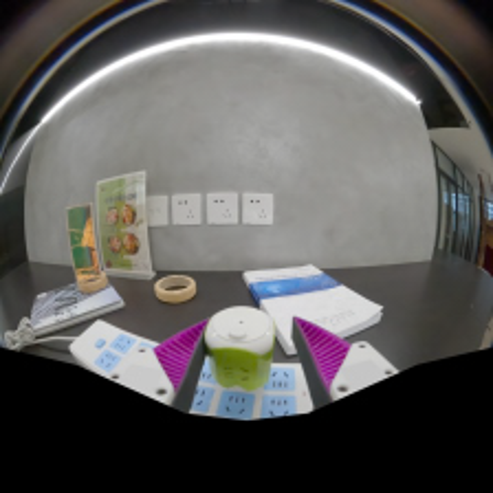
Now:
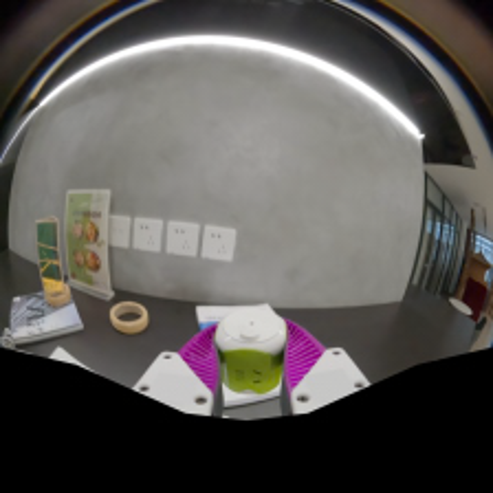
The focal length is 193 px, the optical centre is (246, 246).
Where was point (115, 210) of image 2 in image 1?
[150, 191]
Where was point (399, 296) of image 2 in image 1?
[428, 255]
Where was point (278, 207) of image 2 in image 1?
[307, 170]
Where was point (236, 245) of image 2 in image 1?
[274, 208]
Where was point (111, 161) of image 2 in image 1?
[141, 148]
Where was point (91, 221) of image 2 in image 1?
[126, 203]
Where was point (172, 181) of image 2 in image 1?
[206, 157]
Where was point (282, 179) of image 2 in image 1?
[307, 145]
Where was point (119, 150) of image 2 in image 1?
[149, 137]
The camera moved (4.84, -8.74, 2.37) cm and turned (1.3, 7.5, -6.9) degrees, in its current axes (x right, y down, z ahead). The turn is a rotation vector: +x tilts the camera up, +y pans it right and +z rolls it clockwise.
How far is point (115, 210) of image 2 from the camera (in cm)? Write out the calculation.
Same point in image 1: (150, 191)
Lens distortion: too large to triangulate
Depth by eye ≈ 45.5 cm
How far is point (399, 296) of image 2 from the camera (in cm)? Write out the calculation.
Same point in image 1: (428, 255)
Lens distortion: too large to triangulate
Depth by eye ≈ 71.3 cm
